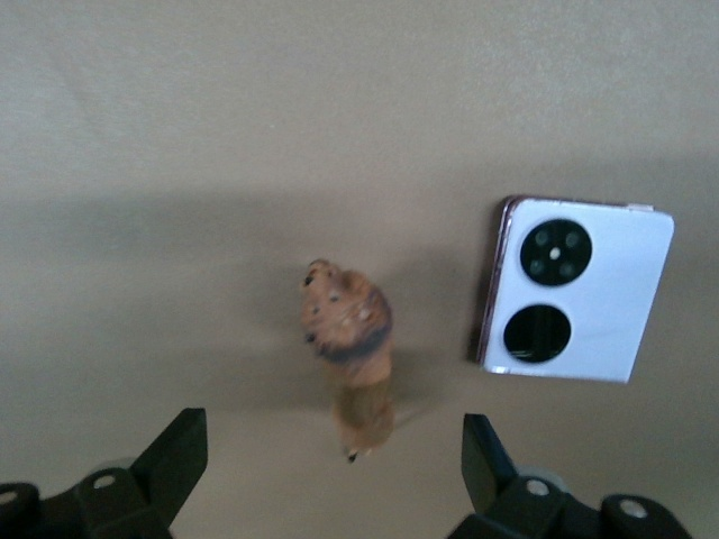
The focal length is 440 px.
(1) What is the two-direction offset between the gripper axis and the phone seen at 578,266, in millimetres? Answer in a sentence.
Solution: It's 107 millimetres to the right and 63 millimetres up in the gripper's frame.
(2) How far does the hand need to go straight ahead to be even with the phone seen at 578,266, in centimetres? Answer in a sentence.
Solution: The approach depth from the fingertips to the phone seen at 578,266 is about 3.7 centimetres.
